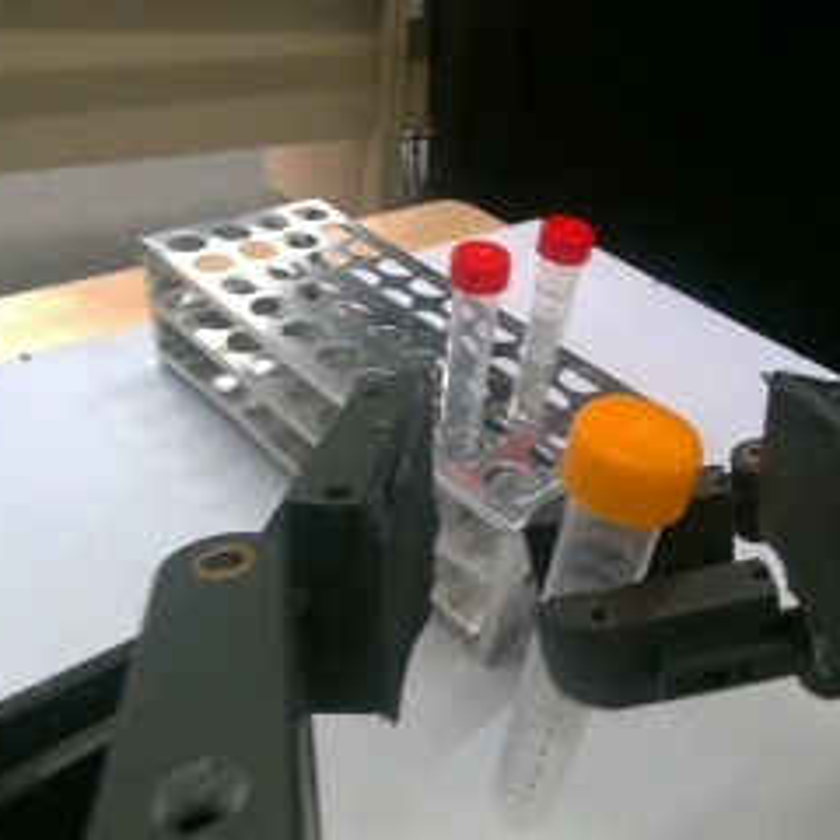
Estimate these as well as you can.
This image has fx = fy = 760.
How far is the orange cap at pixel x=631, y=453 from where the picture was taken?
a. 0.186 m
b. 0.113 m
b.
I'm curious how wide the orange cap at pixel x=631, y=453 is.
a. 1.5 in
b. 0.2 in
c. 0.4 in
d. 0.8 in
d.
